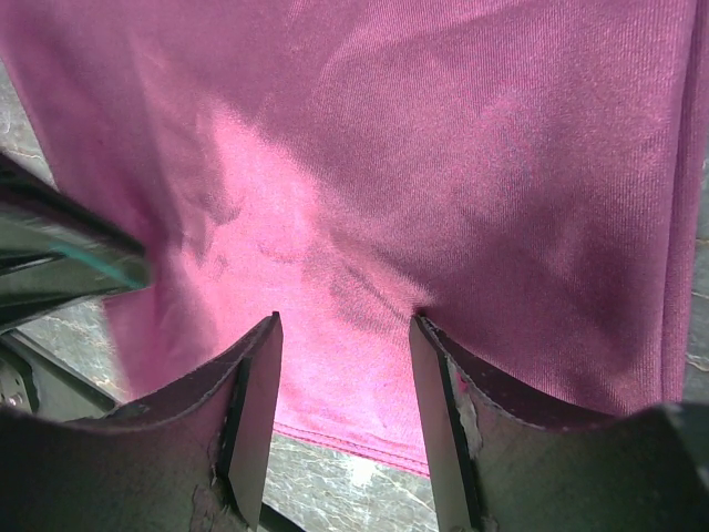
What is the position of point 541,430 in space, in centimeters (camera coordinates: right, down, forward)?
(2.2, 1.9, 5.0)

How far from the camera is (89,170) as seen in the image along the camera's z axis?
21.2 centimetres

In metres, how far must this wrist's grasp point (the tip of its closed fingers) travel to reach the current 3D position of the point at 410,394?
0.041

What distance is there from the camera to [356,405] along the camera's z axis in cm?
18.3

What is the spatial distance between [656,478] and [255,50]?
0.158 m

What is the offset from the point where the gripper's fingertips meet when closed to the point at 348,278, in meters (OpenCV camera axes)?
(0.000, -0.016, 0.013)

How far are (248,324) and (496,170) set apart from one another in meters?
0.131

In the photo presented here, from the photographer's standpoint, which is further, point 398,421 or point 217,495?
point 398,421

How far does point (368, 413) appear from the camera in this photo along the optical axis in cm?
18.1

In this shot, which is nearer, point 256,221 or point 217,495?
point 217,495

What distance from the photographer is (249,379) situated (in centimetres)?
10.0

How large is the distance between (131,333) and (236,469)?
7.00 inches

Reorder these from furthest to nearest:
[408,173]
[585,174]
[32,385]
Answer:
[32,385], [408,173], [585,174]

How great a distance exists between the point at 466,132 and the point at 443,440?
8.2cm

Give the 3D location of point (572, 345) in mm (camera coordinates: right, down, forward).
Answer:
(64, 23, 125)

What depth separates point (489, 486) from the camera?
2.72 inches

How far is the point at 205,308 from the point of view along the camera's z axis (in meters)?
0.215

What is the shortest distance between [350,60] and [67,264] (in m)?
0.124

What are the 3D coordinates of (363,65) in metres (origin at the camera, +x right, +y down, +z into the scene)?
(0.003, -0.060, 0.130)

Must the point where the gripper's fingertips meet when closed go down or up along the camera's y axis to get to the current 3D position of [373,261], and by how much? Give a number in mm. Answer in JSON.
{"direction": "up", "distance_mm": 23}

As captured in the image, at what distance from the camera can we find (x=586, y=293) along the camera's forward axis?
0.390 ft

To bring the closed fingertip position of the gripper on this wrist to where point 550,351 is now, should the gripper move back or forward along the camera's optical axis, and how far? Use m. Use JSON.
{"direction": "back", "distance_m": 0.020}

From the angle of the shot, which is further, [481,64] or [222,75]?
[222,75]

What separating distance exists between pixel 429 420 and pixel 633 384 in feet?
0.189

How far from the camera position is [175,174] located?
7.59 inches

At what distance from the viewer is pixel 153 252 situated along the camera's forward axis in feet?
0.702

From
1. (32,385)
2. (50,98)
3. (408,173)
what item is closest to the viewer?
(408,173)
